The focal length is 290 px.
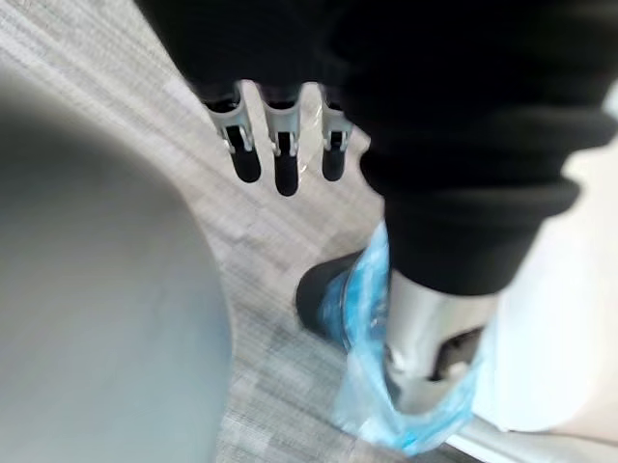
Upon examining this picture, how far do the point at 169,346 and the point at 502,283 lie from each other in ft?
0.656

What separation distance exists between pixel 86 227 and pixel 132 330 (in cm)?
6.0

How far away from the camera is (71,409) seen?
0.118 m

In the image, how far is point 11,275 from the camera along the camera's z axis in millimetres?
113

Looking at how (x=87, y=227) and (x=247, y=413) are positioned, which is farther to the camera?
(x=247, y=413)

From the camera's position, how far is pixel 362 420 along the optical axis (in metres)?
0.324

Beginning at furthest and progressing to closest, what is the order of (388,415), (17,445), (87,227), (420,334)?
(388,415) → (87,227) → (17,445) → (420,334)

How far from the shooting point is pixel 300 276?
0.663 meters

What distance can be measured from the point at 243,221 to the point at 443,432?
48.9 centimetres

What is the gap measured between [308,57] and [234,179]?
0.600 metres

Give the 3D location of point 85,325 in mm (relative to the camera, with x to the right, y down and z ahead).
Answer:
(-105, 39, 131)

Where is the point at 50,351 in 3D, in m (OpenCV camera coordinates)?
(-0.106, 0.045, 0.114)

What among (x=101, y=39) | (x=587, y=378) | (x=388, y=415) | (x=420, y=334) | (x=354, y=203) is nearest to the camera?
(x=420, y=334)

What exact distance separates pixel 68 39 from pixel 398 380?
0.755 meters

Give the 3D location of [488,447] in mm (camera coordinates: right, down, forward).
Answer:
(249, 311, 437)

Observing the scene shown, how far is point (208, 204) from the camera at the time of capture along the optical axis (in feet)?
1.936

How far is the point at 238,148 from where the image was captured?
155mm

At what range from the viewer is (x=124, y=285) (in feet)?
0.533

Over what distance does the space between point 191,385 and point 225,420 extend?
41.0 centimetres

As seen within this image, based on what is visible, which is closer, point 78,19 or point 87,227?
point 87,227

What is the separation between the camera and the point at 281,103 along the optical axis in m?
0.128

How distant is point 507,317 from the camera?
449 mm

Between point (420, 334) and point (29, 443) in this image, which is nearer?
point (420, 334)
